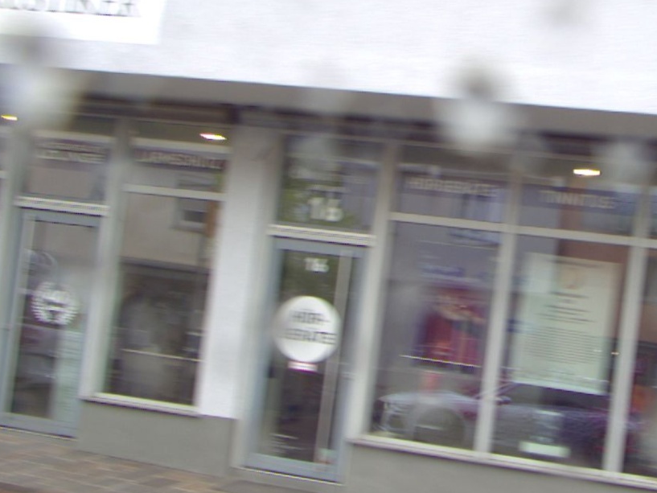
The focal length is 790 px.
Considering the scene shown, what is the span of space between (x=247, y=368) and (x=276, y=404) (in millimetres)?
1059

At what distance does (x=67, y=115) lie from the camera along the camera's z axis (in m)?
8.71

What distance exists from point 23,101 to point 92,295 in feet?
6.02

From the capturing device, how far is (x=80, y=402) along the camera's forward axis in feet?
26.8

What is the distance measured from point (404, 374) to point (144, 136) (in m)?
4.41

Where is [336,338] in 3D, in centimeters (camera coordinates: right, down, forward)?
(8, 81, 737)

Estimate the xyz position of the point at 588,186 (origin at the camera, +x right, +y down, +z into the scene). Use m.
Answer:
(2.64, -0.60, 7.91)

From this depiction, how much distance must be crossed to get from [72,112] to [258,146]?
5.82 ft

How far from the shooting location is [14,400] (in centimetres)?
841

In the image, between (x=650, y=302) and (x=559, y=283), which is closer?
(x=559, y=283)

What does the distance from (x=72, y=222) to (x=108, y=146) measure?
1.51 meters

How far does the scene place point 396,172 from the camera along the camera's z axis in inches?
295

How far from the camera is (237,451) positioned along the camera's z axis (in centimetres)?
756

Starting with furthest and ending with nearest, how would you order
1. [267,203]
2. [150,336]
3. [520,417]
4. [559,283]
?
[150,336], [520,417], [267,203], [559,283]

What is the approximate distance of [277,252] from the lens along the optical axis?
777 cm

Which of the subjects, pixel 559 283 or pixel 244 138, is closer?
pixel 559 283

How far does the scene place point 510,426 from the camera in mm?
10316

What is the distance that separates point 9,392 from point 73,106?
2.77m

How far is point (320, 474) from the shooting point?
7.26 meters

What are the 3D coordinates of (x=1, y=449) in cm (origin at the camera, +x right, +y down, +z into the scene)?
(-298, 182, 773)

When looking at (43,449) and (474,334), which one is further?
(43,449)

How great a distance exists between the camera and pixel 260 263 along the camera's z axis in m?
7.84

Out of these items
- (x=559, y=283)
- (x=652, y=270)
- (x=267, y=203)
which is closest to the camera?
(x=559, y=283)
